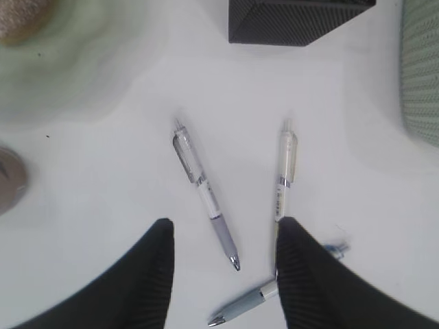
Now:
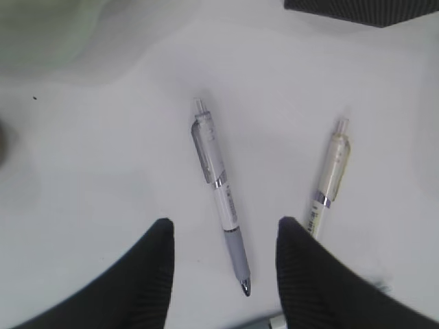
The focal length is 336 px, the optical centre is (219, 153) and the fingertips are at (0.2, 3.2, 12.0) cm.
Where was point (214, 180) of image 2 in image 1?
[196, 179]
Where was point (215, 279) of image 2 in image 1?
[209, 261]
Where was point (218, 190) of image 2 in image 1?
[200, 187]
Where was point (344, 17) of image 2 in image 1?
[275, 43]
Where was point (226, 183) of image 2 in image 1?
[206, 180]
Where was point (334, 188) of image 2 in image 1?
[291, 172]
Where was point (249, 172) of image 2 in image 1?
[223, 169]
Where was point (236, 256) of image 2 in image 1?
[223, 239]
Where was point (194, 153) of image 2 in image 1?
[177, 160]
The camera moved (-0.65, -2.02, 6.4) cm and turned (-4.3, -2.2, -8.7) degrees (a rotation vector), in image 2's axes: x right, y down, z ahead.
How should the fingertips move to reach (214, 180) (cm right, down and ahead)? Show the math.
Same point in image 1: (196, 179)
Lens distortion: small
Corrected for the turn = (196, 179) rotated by (4.3, 2.2, 8.7) degrees = (207, 151)
Disparity in y = 151 - 180 = -29 px
Pixels from centre = 151 - 153 = -2 px
Depth = (focal length * move down - pixels from centre * move ahead) / disparity = (336 * (-2.02) - (-2) * 6.4) / (-29) = (-678.72 - (-12.8)) / (-29) = -665.92 / (-29) = 23.0 cm
Right of the camera = (x - centre x) * depth / focal length = (214 - 219) * 23.0 / 336 = -0.3 cm
Down from the camera = (y - centre y) * depth / focal length = (180 - 153) * 23.0 / 336 = 1.8 cm
From the fingertips = (right, down, depth) - fingertips = (-0.3, 1.8, 23.0) - (0.2, 3.2, 12.0) = (-0.5, -1.4, 11.0) cm
Is that point where the fingertips would close? no
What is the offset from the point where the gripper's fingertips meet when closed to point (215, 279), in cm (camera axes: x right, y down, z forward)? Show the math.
Same point in image 1: (209, 261)
Lens distortion: small
Corrected for the turn = (209, 261) rotated by (4.3, 2.2, 8.7) degrees = (208, 232)
Disparity in y = 232 - 279 = -47 px
Pixels from centre = 232 - 153 = 79 px
Depth = (focal length * move down - pixels from centre * move ahead) / disparity = (336 * (-2.02) - 79 * 6.4) / (-47) = (-678.72 - 505.6) / (-47) = -1184.32 / (-47) = 25.2 cm
Right of the camera = (x - centre x) * depth / focal length = (215 - 219) * 25.2 / 336 = -0.3 cm
Down from the camera = (y - centre y) * depth / focal length = (279 - 153) * 25.2 / 336 = 9.4 cm
From the fingertips = (right, down, depth) - fingertips = (-0.3, 9.4, 25.2) - (0.2, 3.2, 12.0) = (-0.5, 6.2, 13.2) cm
Is that point where the fingertips would close? no
